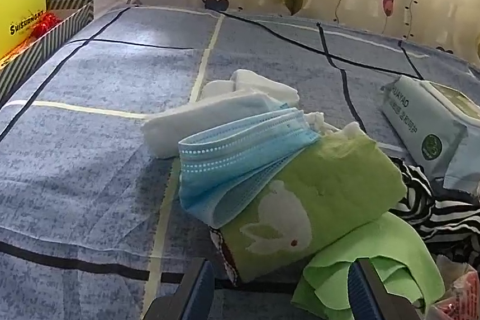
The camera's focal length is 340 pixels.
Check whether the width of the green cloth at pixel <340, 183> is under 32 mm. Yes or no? no
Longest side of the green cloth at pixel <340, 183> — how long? 104 mm
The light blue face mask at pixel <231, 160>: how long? 77 mm
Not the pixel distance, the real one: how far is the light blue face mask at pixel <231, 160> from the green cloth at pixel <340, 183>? 63 mm
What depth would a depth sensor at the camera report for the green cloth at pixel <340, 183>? 187 mm
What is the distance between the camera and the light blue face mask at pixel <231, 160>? 161 mm
